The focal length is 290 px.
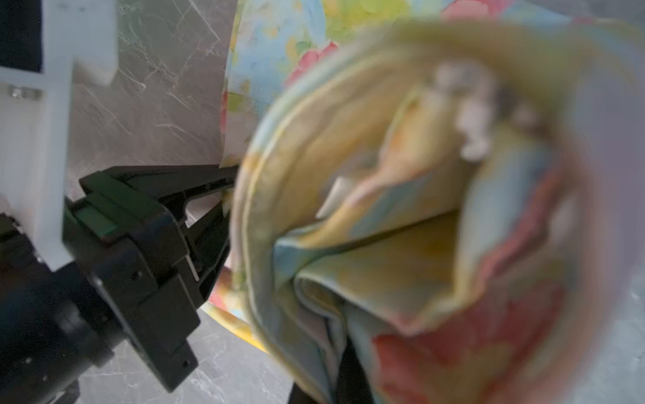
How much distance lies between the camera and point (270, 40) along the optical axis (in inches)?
6.99

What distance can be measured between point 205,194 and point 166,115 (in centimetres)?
10.4

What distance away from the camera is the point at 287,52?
175mm

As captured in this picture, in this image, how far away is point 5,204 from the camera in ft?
0.360

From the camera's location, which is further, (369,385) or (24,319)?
(24,319)

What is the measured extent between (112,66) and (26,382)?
0.334 ft

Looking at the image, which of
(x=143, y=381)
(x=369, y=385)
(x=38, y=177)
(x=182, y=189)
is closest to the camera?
(x=369, y=385)

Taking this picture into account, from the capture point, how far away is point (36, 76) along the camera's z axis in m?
0.090

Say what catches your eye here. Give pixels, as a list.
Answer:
- floral skirt (443,246)

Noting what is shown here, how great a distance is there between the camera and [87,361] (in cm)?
11.4

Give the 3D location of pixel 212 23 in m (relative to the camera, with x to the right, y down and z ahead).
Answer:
(-0.075, -0.114, 0.195)

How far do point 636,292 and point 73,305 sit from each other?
0.253m

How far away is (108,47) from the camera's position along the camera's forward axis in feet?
0.338

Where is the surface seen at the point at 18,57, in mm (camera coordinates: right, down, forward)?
(-90, -40, 87)

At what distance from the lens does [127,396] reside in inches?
10.51

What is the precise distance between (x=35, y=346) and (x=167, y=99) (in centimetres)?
16.1

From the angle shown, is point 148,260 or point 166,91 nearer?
point 148,260

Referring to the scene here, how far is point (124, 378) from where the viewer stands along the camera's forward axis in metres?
0.265
